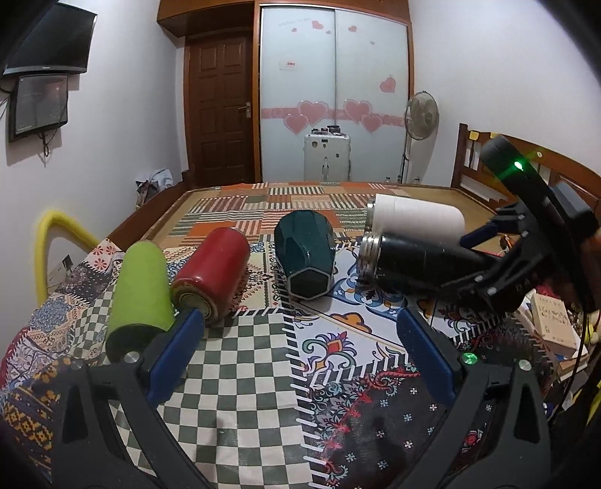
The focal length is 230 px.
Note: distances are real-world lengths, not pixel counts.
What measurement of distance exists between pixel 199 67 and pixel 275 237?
9.502ft

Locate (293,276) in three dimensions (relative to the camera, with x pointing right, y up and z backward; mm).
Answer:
(-7, -32, -216)

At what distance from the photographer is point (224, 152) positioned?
8.229ft

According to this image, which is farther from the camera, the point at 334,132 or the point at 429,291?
the point at 334,132

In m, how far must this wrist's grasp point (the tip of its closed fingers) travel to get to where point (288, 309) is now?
0.105

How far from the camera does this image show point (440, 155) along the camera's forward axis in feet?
5.352

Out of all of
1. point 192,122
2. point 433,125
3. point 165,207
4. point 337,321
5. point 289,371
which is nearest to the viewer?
point 289,371

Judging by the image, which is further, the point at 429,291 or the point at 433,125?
the point at 433,125

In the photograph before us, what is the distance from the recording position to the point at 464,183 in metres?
1.378

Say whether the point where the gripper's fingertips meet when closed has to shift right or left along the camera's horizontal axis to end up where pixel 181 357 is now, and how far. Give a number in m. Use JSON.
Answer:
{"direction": "left", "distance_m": 0.050}

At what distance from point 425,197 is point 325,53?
1.602m

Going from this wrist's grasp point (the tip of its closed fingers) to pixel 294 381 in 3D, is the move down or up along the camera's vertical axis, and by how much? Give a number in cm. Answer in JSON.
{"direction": "down", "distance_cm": 7.2}

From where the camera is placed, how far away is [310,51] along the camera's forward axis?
62.09 inches

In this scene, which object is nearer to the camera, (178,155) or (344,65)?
(344,65)

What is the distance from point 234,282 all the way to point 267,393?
0.114 meters

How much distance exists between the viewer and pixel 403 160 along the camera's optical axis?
1918 millimetres

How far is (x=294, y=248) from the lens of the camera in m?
0.233

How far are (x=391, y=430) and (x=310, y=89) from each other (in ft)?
7.403

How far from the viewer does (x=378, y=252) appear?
22.7 cm

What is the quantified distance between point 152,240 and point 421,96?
2.026 metres

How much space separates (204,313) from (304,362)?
3.90 inches

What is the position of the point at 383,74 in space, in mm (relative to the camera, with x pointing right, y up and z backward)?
(803, 1631, -1705)

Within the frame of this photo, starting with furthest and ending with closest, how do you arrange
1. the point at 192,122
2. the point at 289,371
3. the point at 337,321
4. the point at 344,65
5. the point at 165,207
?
the point at 192,122
the point at 344,65
the point at 165,207
the point at 337,321
the point at 289,371

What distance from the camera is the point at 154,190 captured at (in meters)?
1.564

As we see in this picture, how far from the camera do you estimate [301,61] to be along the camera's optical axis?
64.09 inches

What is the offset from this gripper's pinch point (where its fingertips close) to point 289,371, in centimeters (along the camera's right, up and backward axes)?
(-0.9, -6.8, -3.3)

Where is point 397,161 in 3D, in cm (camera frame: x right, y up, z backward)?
(100.6, 84.3, -214.9)
